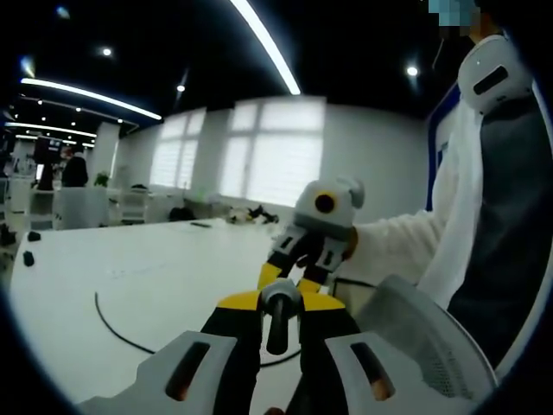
Tell me the distance between the gland @ 277,298 and the point at 143,220. Answer in feet.

10.2

Would the gland @ 277,298 be farther from the viewpoint than the point at 367,140?

No

Seen from the camera, which is farther off, the point at 162,113 or the point at 276,85?

point at 162,113

How far into the scene is the point at 420,141, counting from the camera (feet)?

6.4

how far is the point at 162,113 from the point at 420,141 in real life
Answer in feet.

17.4

From the camera's point of view, which is nearer: the point at 143,220 or the point at 187,194?

point at 143,220

Find the depth of the point at 290,300. Answer in feet.

0.3

